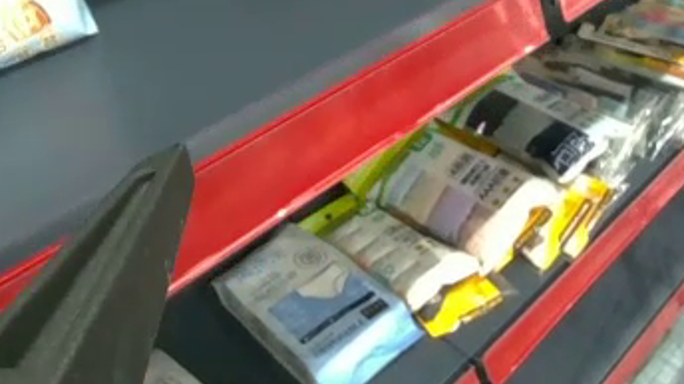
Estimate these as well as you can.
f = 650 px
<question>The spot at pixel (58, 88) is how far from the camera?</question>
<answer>about 300 millimetres</answer>
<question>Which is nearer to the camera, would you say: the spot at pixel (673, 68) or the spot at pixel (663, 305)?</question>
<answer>the spot at pixel (673, 68)</answer>
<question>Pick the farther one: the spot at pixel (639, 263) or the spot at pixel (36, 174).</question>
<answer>the spot at pixel (639, 263)</answer>
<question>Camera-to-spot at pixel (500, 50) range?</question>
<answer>about 357 millimetres</answer>
